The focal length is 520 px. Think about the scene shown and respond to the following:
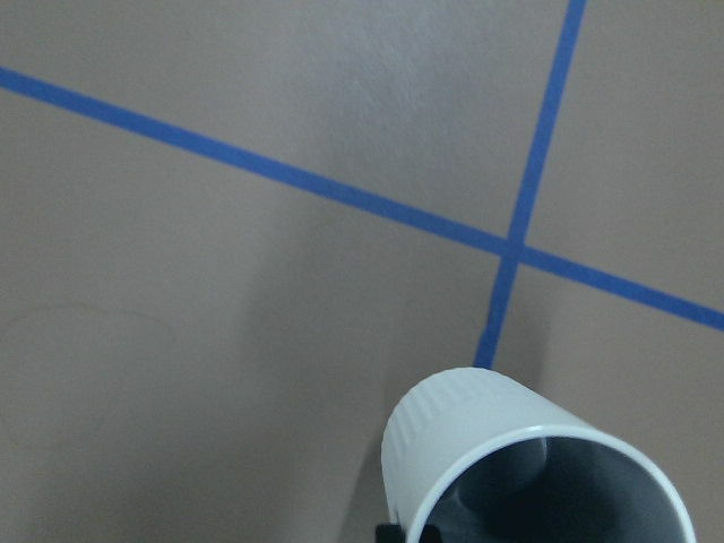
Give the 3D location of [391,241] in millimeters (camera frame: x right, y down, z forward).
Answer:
(16, -16, 287)

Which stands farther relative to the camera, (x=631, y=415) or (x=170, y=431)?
(x=631, y=415)

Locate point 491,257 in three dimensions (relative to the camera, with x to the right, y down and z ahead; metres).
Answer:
(0.071, -0.007, 0.291)

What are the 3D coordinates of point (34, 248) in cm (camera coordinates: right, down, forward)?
(-17.0, -1.1, 27.0)

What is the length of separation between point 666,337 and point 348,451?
0.619 ft

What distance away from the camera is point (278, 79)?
295mm

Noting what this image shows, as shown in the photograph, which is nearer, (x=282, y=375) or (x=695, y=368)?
(x=282, y=375)

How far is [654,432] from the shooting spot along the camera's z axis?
0.940 feet

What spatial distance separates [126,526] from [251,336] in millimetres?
109

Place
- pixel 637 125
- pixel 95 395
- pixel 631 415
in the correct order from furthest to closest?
pixel 637 125 → pixel 631 415 → pixel 95 395

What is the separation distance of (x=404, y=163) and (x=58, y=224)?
187 millimetres

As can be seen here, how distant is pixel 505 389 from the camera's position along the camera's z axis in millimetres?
198

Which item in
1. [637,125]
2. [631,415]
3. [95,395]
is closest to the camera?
[95,395]

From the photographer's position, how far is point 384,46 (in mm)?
304

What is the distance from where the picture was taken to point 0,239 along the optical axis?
0.883 ft

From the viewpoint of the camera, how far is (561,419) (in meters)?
0.169

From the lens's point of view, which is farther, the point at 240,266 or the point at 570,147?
the point at 570,147

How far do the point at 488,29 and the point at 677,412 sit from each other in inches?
9.60

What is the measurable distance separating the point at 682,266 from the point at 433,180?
15.3cm

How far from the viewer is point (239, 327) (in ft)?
0.899

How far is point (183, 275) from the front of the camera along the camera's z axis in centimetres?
27.5

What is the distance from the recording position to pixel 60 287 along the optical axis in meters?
0.268

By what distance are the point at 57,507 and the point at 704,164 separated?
0.400 meters
